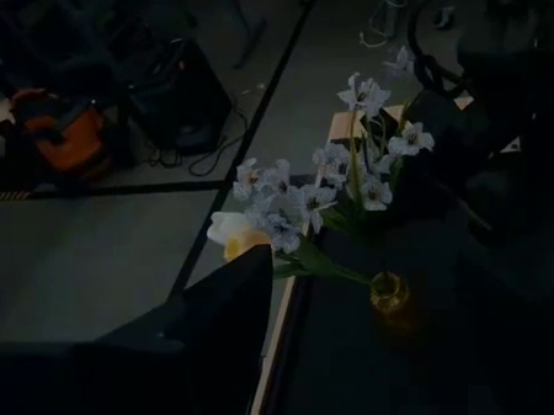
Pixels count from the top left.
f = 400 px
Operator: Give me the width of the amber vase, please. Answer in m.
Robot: 0.054m
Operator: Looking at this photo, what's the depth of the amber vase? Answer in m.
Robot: 0.488m
